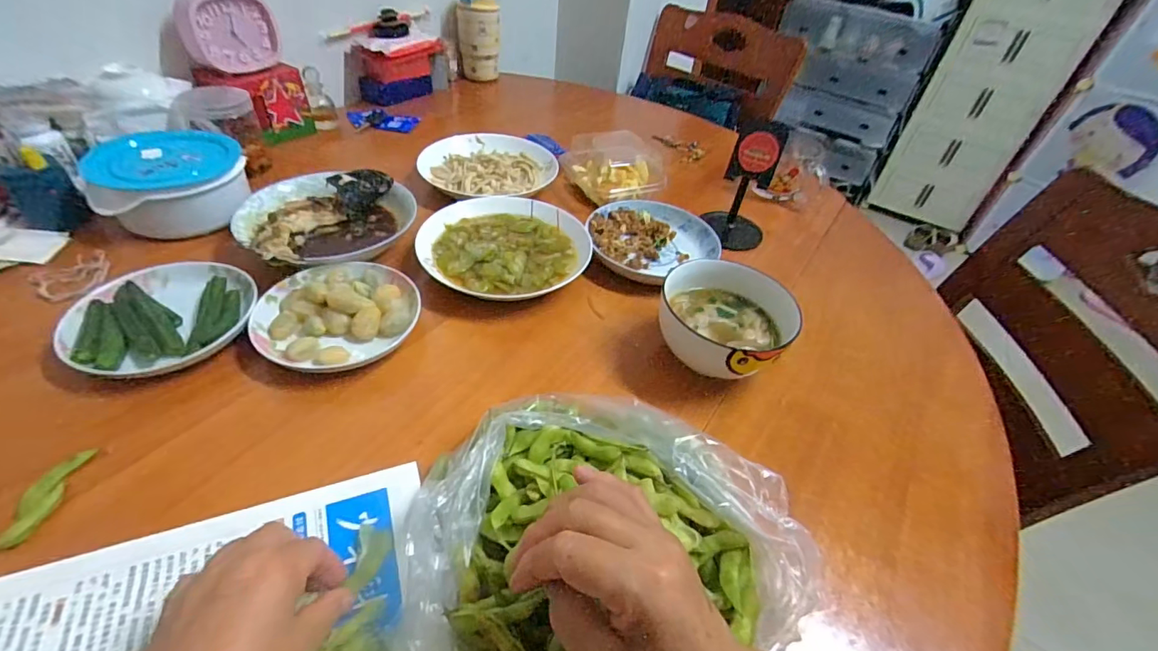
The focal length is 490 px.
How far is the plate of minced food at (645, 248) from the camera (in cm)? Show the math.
Edges: (592, 242), (721, 243)
Physical size ≈ 17.2 cm
Size in pixels = sqrt((721 - 592)^2 + (243 - 242)^2) = 129 px
Distance from the camera = focal length * physical size / size in pixels = 490 * 17.2 / 129 = 65.3 cm
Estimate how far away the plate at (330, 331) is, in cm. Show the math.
Edges: (247, 331), (422, 306)
Physical size ≈ 18.0 cm
Size in pixels = sqrt((422 - 247)^2 + (331 - 306)^2) = 177 px
Distance from the camera = focal length * physical size / size in pixels = 490 * 18.0 / 177 = 49.8 cm
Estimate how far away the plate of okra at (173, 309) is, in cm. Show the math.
Edges: (53, 350), (258, 292)
Physical size ≈ 20.7 cm
Size in pixels = sqrt((258 - 53)^2 + (350 - 292)^2) = 213 px
Distance from the camera = focal length * physical size / size in pixels = 490 * 20.7 / 213 = 47.6 cm
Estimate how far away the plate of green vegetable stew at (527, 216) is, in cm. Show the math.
Edges: (413, 247), (592, 247)
Physical size ≈ 22.3 cm
Size in pixels = 592 - 413 = 179 px
Distance from the camera = focal length * physical size / size in pixels = 490 * 22.3 / 179 = 61.0 cm
